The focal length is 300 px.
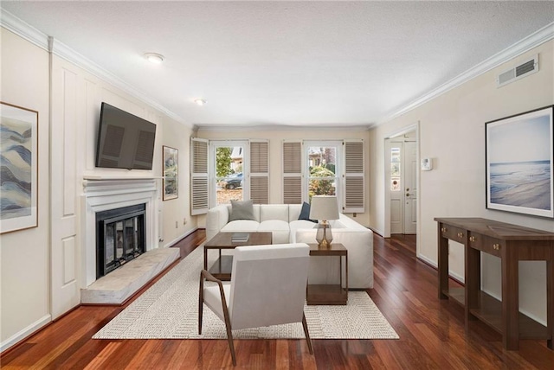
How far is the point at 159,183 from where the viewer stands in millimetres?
4961

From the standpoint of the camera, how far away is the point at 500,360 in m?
2.09

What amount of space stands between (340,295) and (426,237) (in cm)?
213

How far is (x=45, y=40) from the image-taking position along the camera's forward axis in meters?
2.56

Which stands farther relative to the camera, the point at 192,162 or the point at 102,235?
the point at 192,162

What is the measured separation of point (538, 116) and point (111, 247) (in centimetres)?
451

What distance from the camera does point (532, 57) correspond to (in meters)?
2.61

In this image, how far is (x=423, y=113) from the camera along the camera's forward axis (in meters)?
4.48

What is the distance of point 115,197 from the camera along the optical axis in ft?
11.8

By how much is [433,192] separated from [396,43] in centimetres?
233

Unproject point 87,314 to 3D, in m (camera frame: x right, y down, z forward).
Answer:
(-1.77, 1.21, 2.81)

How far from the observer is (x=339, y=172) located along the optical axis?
23.3ft

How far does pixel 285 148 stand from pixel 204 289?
16.4ft

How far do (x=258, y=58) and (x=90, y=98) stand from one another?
1.84 meters

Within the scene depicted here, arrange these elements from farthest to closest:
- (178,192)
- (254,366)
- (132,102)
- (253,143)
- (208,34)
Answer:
1. (253,143)
2. (178,192)
3. (132,102)
4. (208,34)
5. (254,366)

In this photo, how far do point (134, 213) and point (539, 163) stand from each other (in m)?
4.46

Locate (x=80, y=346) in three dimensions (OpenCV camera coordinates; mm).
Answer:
(-1487, 1219, 2270)

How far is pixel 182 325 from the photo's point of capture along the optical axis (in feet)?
8.41

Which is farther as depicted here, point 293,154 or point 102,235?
point 293,154

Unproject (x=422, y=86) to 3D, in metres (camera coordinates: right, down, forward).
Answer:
(1.91, -1.30, 3.94)

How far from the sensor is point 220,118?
6.13 metres

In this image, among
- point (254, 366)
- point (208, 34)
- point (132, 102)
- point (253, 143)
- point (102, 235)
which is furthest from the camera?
point (253, 143)

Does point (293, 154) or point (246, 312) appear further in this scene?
point (293, 154)
